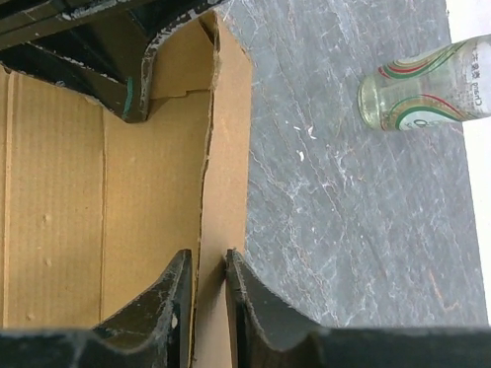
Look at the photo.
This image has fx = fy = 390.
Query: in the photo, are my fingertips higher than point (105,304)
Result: Yes.
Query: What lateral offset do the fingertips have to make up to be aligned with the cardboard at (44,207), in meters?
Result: 0.081 m to the left, roughly.
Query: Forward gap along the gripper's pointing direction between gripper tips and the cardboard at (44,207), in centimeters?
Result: It's 4.5 cm.
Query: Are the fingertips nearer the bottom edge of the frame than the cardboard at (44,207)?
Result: Yes.
